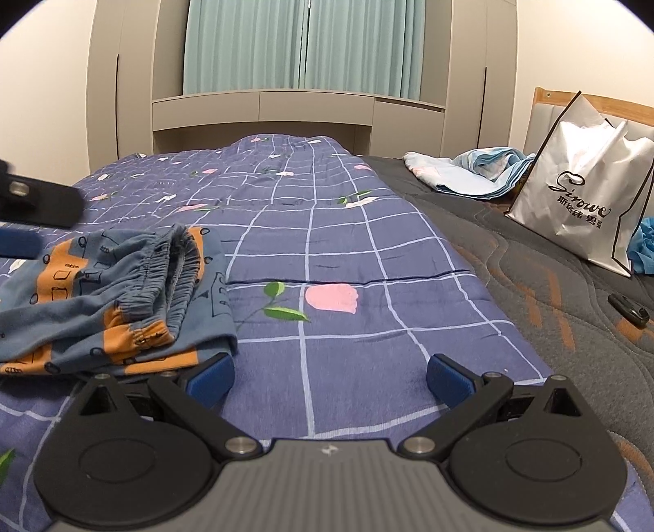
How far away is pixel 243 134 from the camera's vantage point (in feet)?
5.68

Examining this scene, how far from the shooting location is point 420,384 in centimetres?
14.5

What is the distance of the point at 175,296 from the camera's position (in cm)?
17.7

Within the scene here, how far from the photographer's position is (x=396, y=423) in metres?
0.13

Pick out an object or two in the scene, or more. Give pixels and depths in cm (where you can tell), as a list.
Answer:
- purple checked quilt [348,262]: 28.6 cm
- dark grey stitched mattress cover [531,287]: 33.4 cm
- white shopping bag [589,192]
- pants [110,295]: 16.1 cm

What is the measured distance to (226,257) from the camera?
0.27 meters

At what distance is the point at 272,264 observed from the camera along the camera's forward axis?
0.27 meters

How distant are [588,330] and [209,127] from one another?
2106 mm

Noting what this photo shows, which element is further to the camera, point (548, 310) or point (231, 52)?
point (231, 52)

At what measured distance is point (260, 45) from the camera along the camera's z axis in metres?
1.67

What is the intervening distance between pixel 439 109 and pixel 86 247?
2.08 metres

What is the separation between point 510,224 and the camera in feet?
1.93

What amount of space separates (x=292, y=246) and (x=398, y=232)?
118mm

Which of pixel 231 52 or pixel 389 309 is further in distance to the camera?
pixel 231 52

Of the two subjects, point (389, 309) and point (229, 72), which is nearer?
point (389, 309)

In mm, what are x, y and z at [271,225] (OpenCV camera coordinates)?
(-69, -70, 349)

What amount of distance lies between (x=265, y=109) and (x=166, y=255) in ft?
5.67

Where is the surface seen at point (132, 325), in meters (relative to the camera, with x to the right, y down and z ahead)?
(-0.114, 0.024, 0.146)
